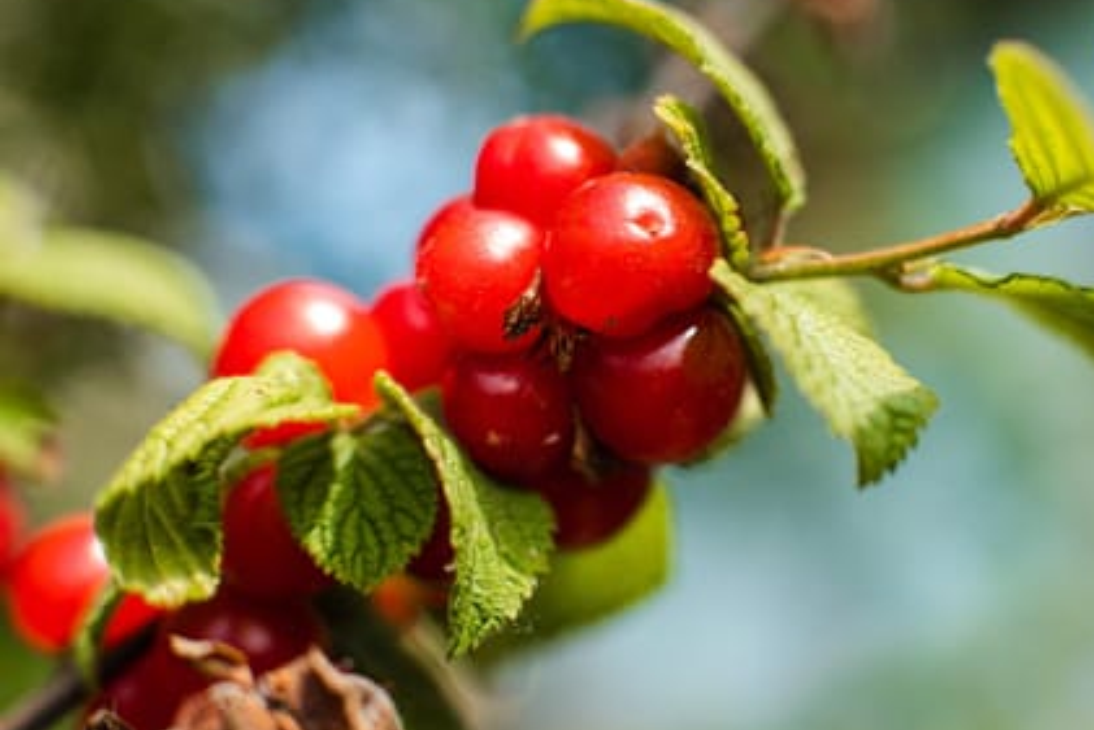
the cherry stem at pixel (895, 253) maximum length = 2.1 centimetres
